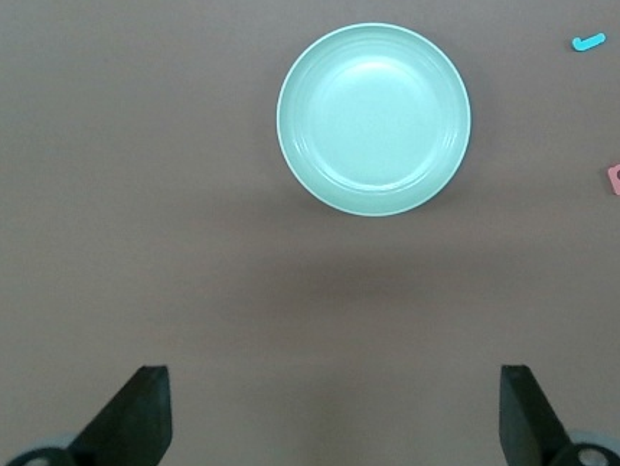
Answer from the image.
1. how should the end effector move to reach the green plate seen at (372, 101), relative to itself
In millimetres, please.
right: 10; up: 93; forward: 432
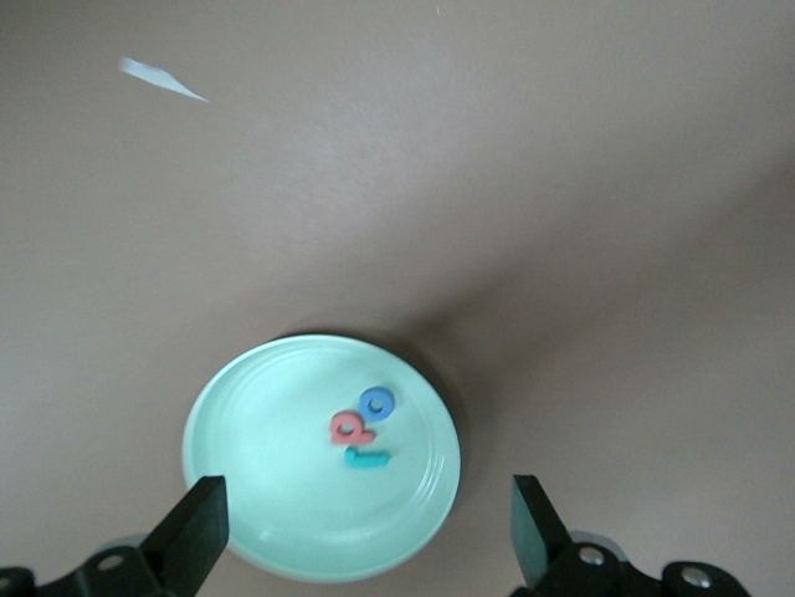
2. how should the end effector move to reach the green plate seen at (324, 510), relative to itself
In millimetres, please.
left: 50; down: 116; forward: 199
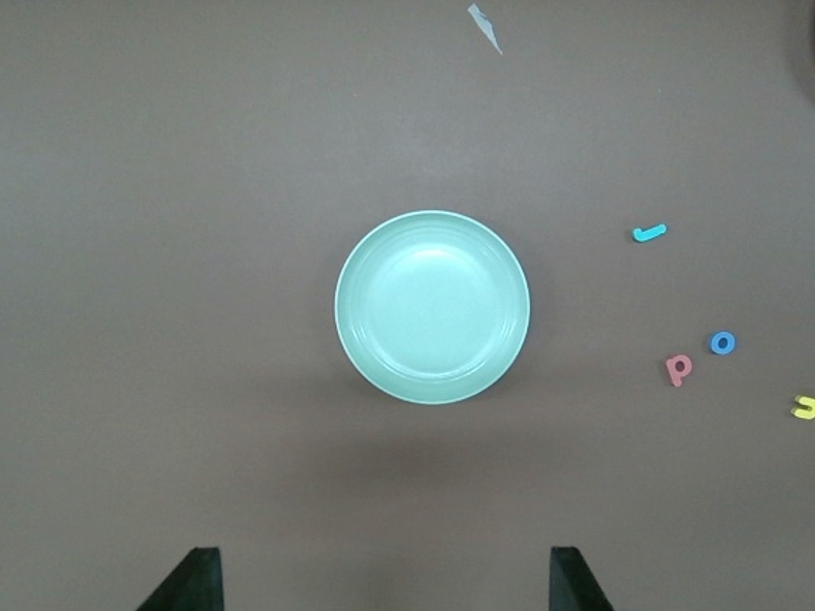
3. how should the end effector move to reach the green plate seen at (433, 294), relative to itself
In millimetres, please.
right: 21; up: 83; forward: 424
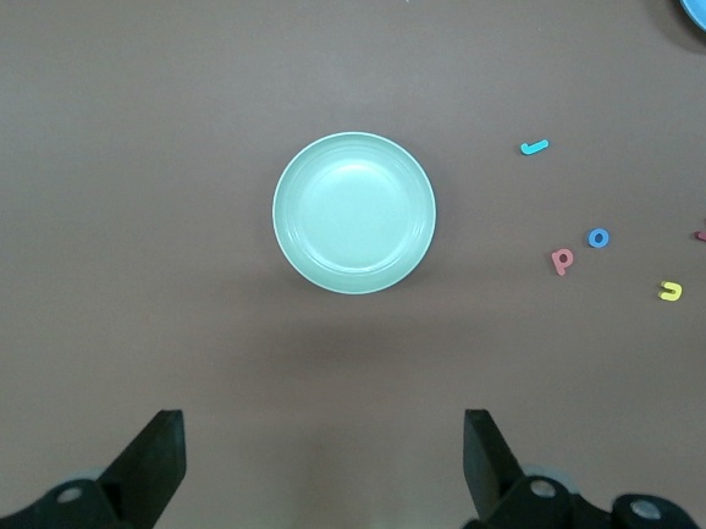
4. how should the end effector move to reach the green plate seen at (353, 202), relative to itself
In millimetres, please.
right: 7; up: 73; forward: 435
